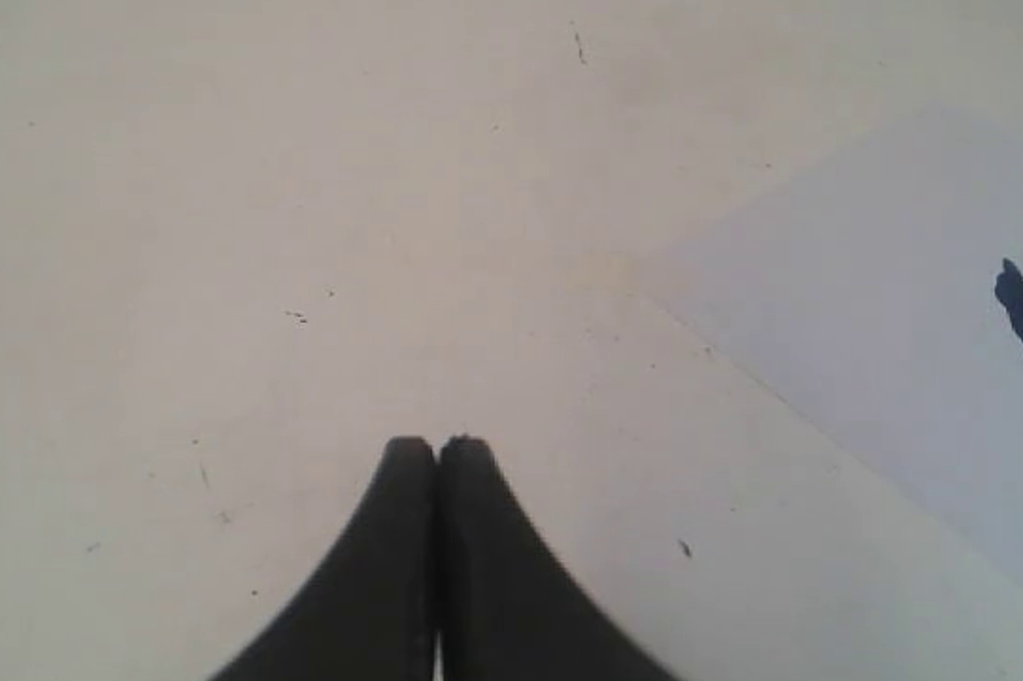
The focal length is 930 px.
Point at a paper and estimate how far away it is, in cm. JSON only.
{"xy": [880, 317], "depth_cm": 32.2}
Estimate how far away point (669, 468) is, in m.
0.275
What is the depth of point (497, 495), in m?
0.097
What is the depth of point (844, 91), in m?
0.436
